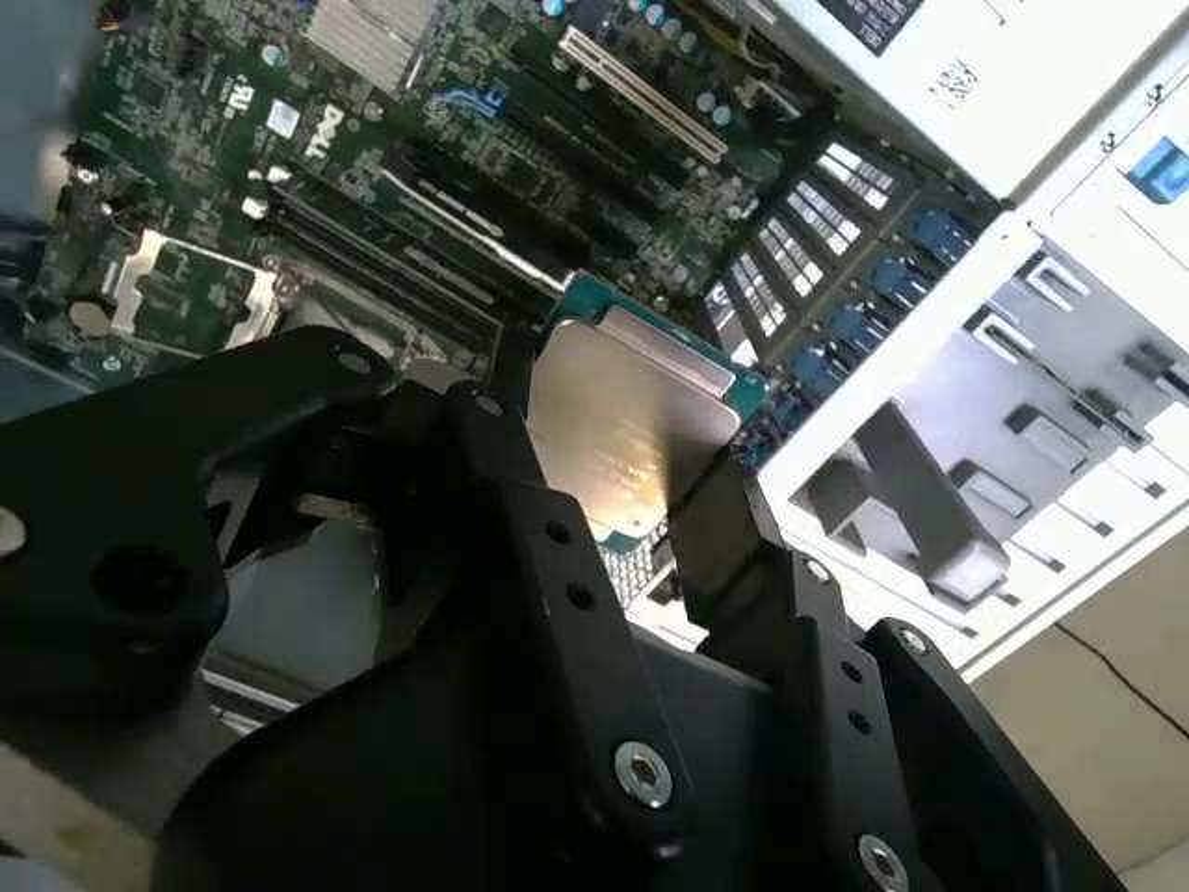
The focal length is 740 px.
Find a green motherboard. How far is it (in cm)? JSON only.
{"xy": [394, 171], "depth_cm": 28.2}
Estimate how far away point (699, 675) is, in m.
0.09
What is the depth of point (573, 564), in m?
0.08
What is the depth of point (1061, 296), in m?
0.38
